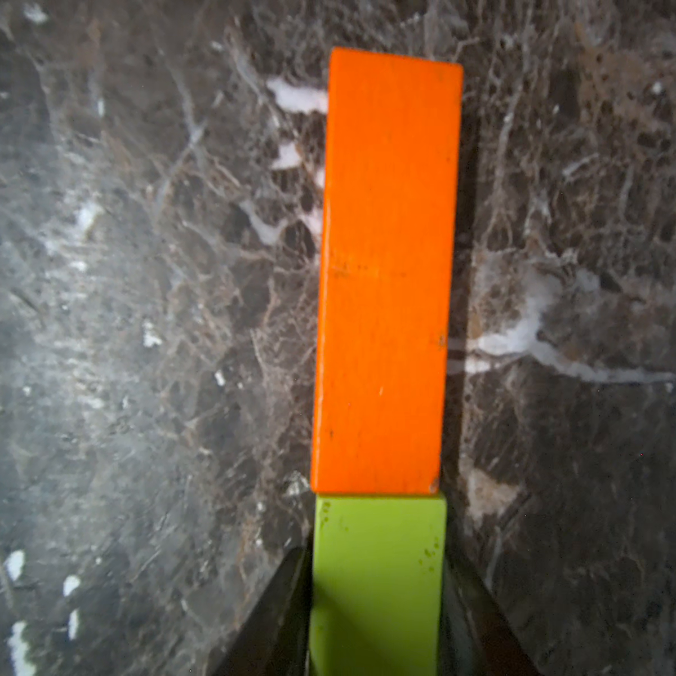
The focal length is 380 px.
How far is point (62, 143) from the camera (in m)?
0.087
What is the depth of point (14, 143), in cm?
8.6
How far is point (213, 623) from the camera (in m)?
0.096
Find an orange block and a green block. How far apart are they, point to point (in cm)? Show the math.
Orange block: at (394, 97), depth: about 8.1 cm
Green block: at (379, 538), depth: about 8.3 cm
Offset in the image plane: about 8.9 cm
Depth offset = 8.3 - 8.1 = 0.2 cm
Total distance = sqrt(offset in the image plane^2 + depth offset^2) = sqrt(8.9^2 + 0.2^2) = 8.9 cm
